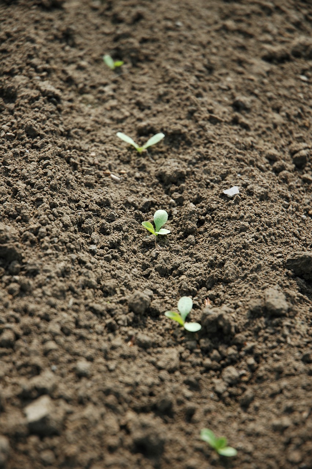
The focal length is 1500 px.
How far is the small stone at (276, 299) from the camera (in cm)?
112.6
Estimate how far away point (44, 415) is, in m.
1.072
